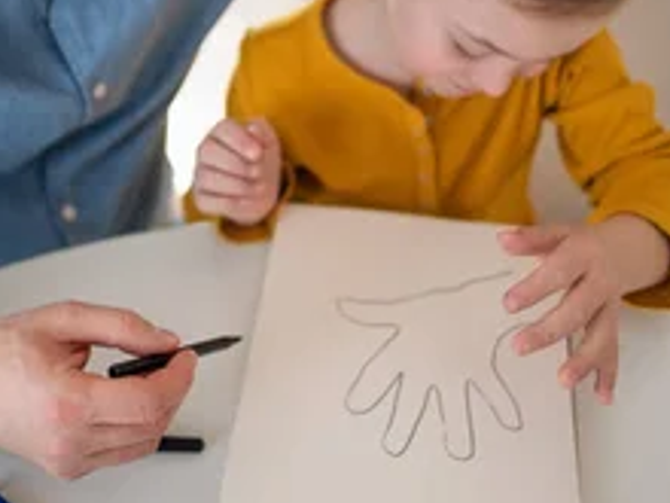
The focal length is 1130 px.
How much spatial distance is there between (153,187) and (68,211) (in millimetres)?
152

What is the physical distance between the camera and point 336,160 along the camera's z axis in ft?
3.25

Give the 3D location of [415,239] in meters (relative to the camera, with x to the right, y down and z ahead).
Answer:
(0.06, -0.01, 0.85)

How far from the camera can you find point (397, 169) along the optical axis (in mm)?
990

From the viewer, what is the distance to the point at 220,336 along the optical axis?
0.78 meters

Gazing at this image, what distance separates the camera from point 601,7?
83 cm

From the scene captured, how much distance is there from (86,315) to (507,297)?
0.94 feet

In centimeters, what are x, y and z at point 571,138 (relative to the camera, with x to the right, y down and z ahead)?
(20, -10, 99)

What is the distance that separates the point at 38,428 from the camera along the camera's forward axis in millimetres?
633

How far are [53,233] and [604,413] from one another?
1.64 ft

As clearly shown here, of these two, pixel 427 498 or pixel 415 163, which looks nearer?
pixel 427 498

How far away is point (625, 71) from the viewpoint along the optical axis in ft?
3.26

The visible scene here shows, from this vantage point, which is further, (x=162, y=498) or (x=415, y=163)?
(x=415, y=163)

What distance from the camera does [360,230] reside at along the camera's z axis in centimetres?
86

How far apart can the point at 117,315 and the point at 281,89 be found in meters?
0.37

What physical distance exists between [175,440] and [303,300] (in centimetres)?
14

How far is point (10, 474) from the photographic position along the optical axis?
2.31 ft

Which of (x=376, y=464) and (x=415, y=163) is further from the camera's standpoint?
(x=415, y=163)

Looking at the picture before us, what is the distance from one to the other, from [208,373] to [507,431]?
0.64 ft

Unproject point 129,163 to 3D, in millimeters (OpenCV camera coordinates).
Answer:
(-189, -81, 1023)

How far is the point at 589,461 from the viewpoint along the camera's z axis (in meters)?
0.74
